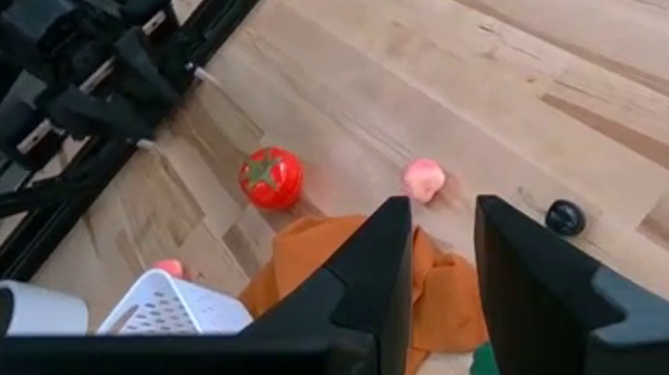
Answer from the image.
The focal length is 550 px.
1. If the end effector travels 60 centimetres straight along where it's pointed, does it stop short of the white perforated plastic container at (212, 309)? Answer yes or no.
no
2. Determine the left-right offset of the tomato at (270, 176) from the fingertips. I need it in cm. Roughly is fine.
My estimate is 12 centimetres to the left.
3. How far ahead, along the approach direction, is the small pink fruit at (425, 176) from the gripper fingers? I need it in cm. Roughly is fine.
About 28 centimetres along the axis.
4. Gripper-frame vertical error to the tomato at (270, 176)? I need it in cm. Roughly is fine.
For the arm to point straight at the tomato at (270, 176), its up/down shift in the gripper's own frame is 15 centimetres down.
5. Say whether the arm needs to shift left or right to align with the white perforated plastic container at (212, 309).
Should be left.
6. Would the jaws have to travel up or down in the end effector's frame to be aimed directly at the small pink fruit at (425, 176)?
In the end effector's frame, the vertical direction toward the small pink fruit at (425, 176) is down.
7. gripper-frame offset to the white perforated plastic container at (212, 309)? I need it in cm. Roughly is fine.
You'd move 15 centimetres to the left, 21 centimetres down and 23 centimetres forward.
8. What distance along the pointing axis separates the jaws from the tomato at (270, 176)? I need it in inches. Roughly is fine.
The tomato at (270, 176) is 13 inches ahead.
